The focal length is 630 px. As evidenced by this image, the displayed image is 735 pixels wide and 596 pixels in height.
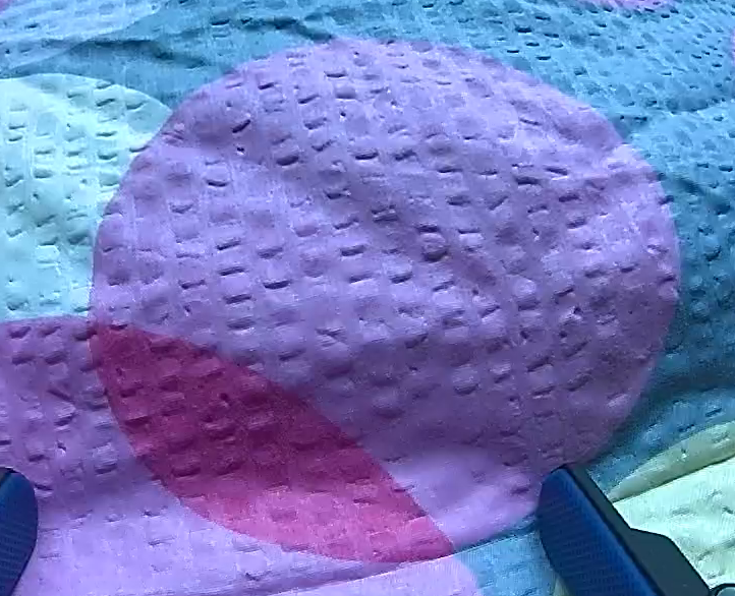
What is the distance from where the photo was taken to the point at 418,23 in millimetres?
174

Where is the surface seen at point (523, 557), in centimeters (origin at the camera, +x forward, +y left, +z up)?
(11.3, -3.1, -5.0)

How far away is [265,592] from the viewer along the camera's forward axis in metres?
0.102

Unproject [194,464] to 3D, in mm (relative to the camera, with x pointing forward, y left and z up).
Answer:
(113, 32, -31)

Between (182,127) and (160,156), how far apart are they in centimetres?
1.0

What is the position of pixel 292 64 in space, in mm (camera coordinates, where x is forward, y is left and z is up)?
(155, 18, 61)

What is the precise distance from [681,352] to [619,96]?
0.075m

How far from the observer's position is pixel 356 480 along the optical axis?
0.381 feet

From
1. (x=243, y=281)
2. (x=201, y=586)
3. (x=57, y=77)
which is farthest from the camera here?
(x=57, y=77)

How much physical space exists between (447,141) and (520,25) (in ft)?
0.231

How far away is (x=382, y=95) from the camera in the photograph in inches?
5.82

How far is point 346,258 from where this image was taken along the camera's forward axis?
12.7 cm

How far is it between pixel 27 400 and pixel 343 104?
0.097 meters

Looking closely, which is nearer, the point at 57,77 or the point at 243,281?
the point at 243,281

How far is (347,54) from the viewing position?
15.9 centimetres

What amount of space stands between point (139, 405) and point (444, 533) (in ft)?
0.205

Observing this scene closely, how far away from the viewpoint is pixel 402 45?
165mm

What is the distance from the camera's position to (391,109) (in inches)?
5.68

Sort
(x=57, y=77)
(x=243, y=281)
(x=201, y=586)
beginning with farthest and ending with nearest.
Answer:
(x=57, y=77) > (x=243, y=281) > (x=201, y=586)

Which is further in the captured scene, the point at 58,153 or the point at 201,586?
the point at 58,153

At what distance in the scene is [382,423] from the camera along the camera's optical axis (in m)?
0.118
